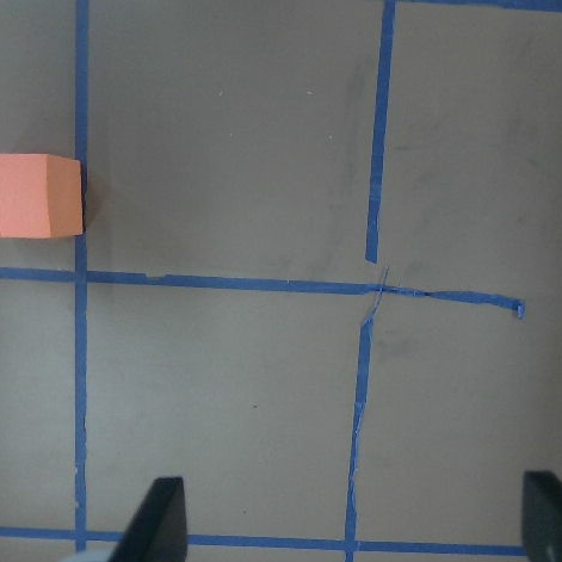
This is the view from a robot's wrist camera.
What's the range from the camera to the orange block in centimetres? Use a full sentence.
The camera sees the orange block at a depth of 40.2 centimeters.
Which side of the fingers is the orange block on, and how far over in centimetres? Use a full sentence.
Taken left-right from the claw, the orange block is located 22.1 centimeters to the left.
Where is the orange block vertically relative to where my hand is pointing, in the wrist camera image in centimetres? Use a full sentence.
Seen from the wrist camera, the orange block sits off the gripper axis vertically, at 9.9 centimeters up.
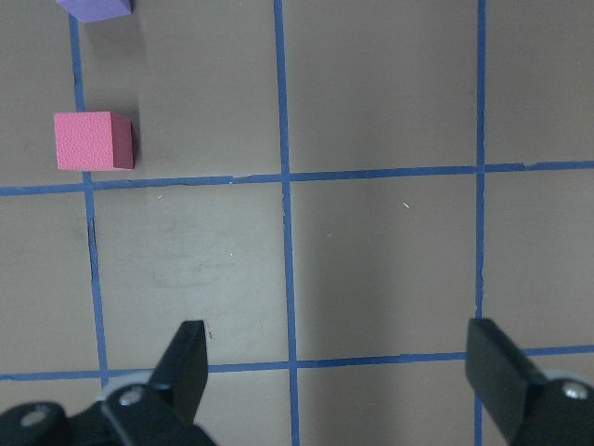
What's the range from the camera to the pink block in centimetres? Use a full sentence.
The camera sees the pink block at a depth of 46.2 centimeters.
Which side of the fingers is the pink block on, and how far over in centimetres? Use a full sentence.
Taken left-right from the claw, the pink block is located 24.3 centimeters to the left.
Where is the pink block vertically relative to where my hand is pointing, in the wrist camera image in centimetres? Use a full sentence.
Seen from the wrist camera, the pink block sits off the gripper axis vertically, at 5.9 centimeters up.
